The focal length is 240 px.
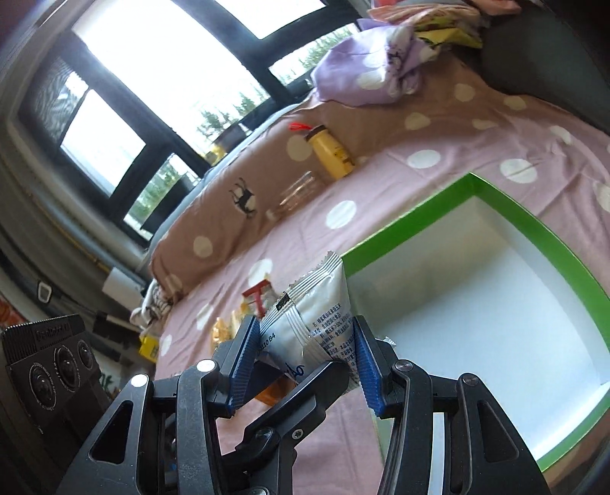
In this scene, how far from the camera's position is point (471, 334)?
0.18 metres

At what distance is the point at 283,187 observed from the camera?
1.943 ft

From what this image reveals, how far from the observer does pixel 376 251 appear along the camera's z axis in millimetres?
273

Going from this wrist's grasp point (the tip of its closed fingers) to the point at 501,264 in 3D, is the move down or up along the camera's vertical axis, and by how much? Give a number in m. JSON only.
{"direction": "up", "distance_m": 0.032}

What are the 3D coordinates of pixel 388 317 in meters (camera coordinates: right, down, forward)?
(0.099, 0.066, 0.256)

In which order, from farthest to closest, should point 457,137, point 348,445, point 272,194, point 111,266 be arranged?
point 111,266
point 272,194
point 457,137
point 348,445

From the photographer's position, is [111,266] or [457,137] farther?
[111,266]

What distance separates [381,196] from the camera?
0.39 m

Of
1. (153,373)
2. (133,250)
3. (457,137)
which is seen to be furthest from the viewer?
(153,373)

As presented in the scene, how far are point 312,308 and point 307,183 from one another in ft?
1.67

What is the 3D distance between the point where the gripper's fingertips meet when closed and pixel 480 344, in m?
0.18

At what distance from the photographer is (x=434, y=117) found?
1.457 ft

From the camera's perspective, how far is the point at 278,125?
55.9 centimetres

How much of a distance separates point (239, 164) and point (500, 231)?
0.61 m

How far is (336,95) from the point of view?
463 millimetres

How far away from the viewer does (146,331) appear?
704 millimetres

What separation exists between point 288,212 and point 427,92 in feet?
1.64

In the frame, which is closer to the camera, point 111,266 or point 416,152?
point 416,152

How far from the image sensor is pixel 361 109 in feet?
1.54

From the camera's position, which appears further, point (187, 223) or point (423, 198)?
point (187, 223)

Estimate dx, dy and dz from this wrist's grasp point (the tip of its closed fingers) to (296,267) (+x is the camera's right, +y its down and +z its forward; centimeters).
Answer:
(-1.3, -2.5, 30.0)

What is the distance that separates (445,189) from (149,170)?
1387 millimetres

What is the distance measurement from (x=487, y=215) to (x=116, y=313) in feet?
5.66

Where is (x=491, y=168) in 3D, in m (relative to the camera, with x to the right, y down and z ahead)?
(0.306, -0.151, 0.269)

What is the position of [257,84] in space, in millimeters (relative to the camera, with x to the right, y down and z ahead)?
(-251, -956, 997)

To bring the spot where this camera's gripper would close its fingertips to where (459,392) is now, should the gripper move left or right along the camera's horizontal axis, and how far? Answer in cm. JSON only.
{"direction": "right", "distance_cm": 4.9}

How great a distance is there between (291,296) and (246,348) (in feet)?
0.10
